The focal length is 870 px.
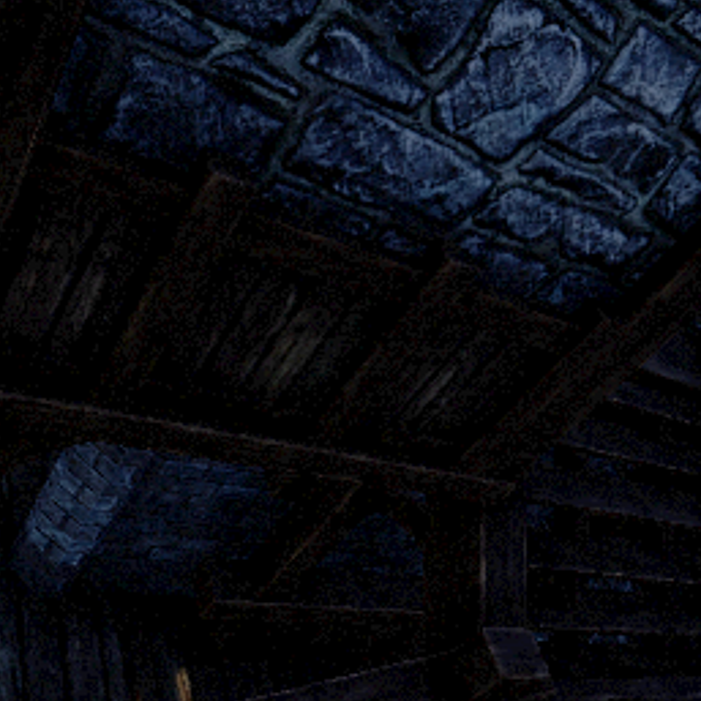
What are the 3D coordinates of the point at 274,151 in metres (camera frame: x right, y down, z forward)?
(-0.26, -0.62, 3.04)

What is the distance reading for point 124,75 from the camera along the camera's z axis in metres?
2.71

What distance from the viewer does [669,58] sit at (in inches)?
128

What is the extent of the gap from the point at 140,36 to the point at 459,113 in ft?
3.57

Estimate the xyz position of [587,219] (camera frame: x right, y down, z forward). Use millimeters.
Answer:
(946, -482, 3696)

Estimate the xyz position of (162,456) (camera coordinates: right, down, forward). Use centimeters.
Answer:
(-140, 83, 634)

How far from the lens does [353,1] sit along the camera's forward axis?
2.77 metres

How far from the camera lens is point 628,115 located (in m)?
3.38

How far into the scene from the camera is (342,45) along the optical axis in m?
2.85

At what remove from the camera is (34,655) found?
6.61m

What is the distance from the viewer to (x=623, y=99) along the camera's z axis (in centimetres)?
332

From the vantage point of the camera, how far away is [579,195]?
359cm

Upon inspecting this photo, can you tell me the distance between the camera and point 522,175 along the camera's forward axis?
11.3 ft
